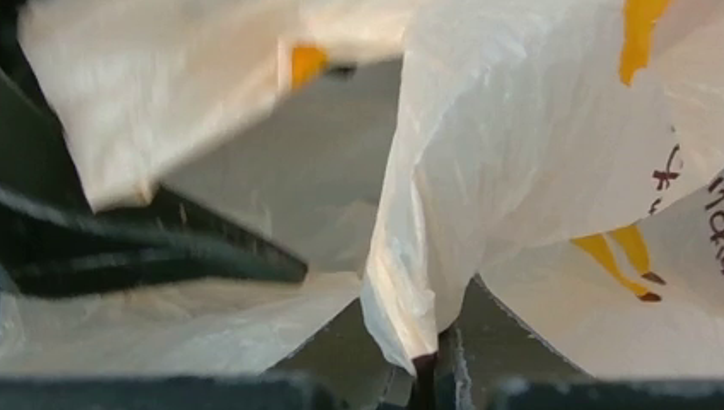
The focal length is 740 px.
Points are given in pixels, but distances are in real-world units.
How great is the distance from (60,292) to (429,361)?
161 millimetres

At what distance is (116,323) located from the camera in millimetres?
262

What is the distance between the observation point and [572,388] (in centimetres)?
3.3

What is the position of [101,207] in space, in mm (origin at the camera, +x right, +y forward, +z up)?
(-59, 177, 0)

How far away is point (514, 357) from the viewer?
8.2 cm

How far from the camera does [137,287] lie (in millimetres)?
224

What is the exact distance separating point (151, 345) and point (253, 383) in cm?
23.3

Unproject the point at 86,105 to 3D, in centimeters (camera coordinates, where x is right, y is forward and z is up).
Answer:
(-5.8, 16.2, 2.1)

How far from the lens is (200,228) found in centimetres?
20.0

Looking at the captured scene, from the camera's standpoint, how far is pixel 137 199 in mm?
182

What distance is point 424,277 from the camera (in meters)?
0.10

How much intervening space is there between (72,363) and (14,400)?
9.08 inches

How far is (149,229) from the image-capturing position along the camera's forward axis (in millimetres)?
190

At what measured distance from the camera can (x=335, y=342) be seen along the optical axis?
0.09 meters

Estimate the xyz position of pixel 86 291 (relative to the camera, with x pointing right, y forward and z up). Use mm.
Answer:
(-77, 219, -24)
